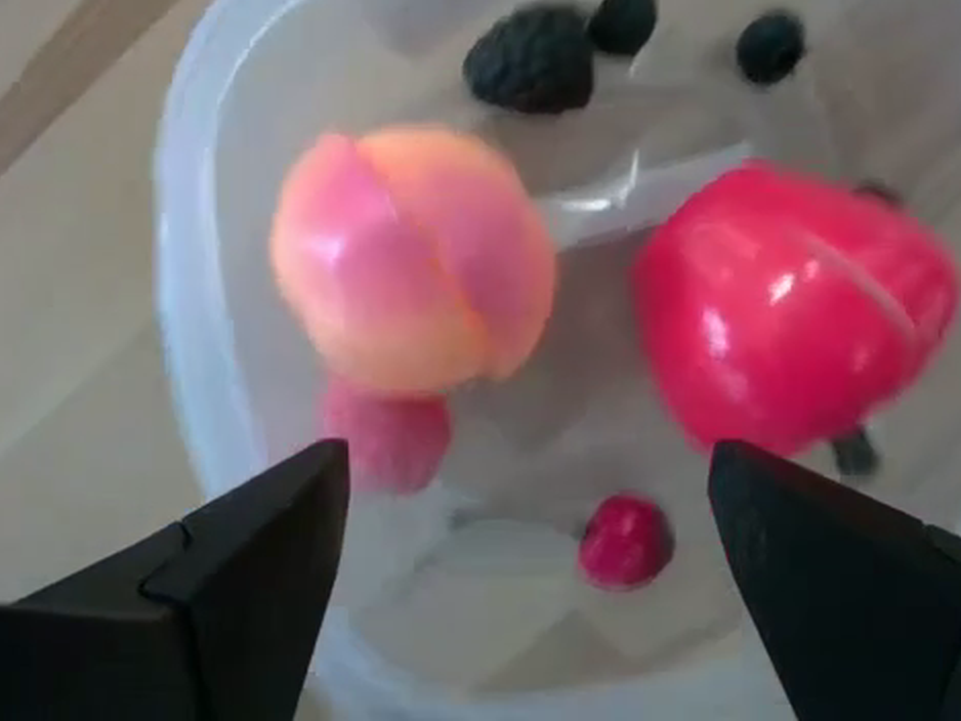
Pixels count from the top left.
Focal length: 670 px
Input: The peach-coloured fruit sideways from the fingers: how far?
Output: The left-right offset of the peach-coloured fruit with respect to the end effector is 22 millimetres to the left.
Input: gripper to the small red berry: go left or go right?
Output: For alignment with the small red berry, the direction of travel is right.
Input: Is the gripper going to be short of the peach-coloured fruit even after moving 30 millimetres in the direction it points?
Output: nope
